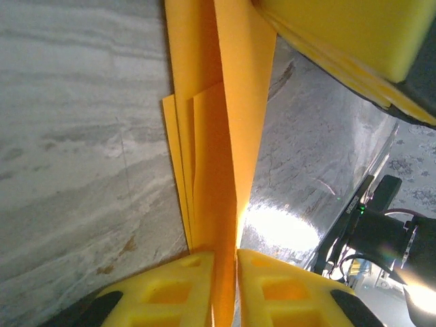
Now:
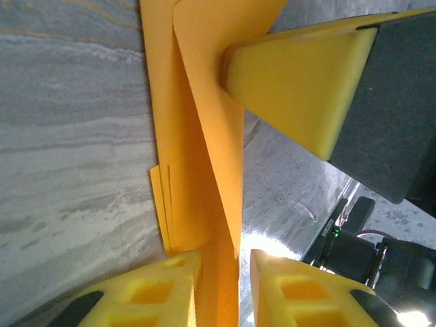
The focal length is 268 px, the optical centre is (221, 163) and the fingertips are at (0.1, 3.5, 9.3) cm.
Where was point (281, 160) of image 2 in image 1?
[312, 119]
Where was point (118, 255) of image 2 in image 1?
[124, 208]
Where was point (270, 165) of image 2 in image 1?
[300, 123]
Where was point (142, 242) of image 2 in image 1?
[154, 194]
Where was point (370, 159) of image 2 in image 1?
out of view
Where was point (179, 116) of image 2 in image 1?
[199, 29]
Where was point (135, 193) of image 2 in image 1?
[144, 129]
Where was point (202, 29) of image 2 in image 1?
out of view
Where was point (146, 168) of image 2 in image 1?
[158, 97]
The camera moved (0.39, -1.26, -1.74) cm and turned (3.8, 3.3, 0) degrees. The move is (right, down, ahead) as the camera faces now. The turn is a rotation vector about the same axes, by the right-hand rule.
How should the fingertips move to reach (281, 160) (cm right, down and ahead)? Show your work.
Same point in image 1: (312, 119)
Lens distortion: small
Corrected for the turn = (312, 119) rotated by (-3.8, -3.3, 0) degrees = (294, 138)
Disparity in y = 138 - 160 = -22 px
Pixels from centre = 138 - 163 = -25 px
Depth = (focal length × move down - pixels from centre × move ahead) / disparity = (268 × (-1.26) - (-25) × (-1.74)) / (-22) = (-337.68 - 43.5) / (-22) = -381.18 / (-22) = 17.3 cm
Right of the camera = (x - centre x) × depth / focal length = (281 - 221) × 17.3 / 268 = 3.9 cm
Down from the camera = (y - centre y) × depth / focal length = (160 - 163) × 17.3 / 268 = -0.2 cm
From the fingertips = (right, down, depth) - fingertips = (3.9, -0.2, 17.3) - (0.1, 3.5, 9.3) = (3.8, -3.7, 8.0) cm
Is that point where the fingertips would close? no
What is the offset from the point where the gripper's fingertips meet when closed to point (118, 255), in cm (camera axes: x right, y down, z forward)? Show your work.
Same point in image 1: (124, 208)
Lens distortion: small
Corrected for the turn = (124, 208) rotated by (-3.8, -3.3, 0) degrees = (105, 228)
Disparity in y = 228 - 255 = -27 px
Pixels from centre = 228 - 163 = 65 px
Depth = (focal length × move down - pixels from centre × move ahead) / disparity = (268 × (-1.26) - 65 × (-1.74)) / (-27) = (-337.68 - (-113.1)) / (-27) = -224.58 / (-27) = 8.3 cm
Right of the camera = (x - centre x) × depth / focal length = (118 - 221) × 8.3 / 268 = -3.2 cm
Down from the camera = (y - centre y) × depth / focal length = (255 - 163) × 8.3 / 268 = 2.8 cm
From the fingertips = (right, down, depth) - fingertips = (-3.2, 2.8, 8.3) - (0.1, 3.5, 9.3) = (-3.3, -0.7, -1.0) cm
Is that point where the fingertips would close? maybe
